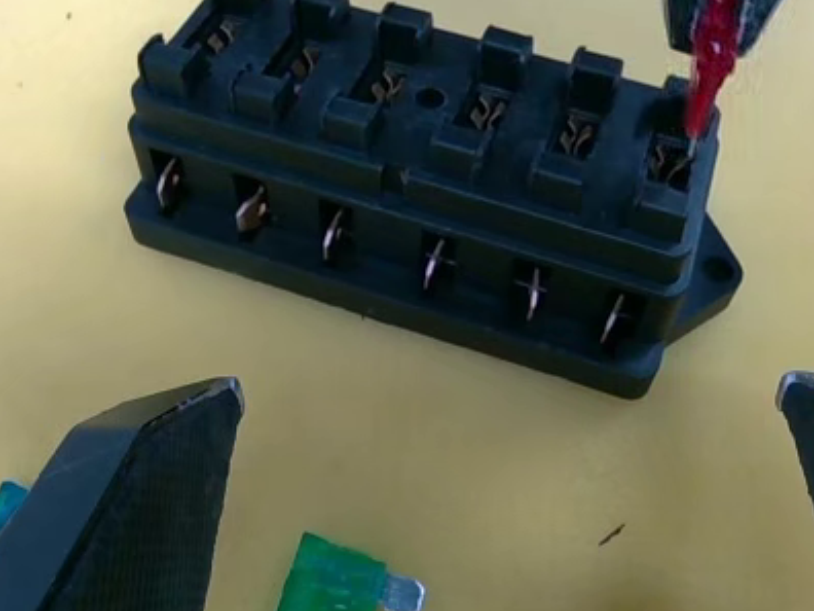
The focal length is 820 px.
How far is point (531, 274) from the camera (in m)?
0.128
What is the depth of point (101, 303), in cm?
14.2
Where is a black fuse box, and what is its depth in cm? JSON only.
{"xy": [424, 200], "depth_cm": 12.7}
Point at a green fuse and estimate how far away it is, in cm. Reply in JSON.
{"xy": [325, 609], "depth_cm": 10.6}
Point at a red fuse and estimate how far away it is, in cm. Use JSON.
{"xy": [710, 48], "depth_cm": 10.2}
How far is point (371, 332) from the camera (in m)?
0.140
